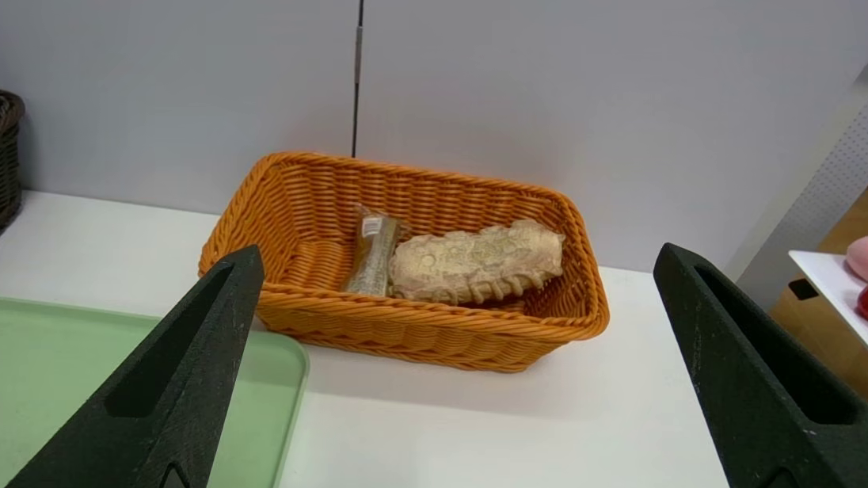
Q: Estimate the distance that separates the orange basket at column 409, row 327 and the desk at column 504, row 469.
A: 12.1 centimetres.
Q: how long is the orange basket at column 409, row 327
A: 29.5 centimetres.
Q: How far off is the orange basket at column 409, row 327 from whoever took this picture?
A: 37.4 centimetres.
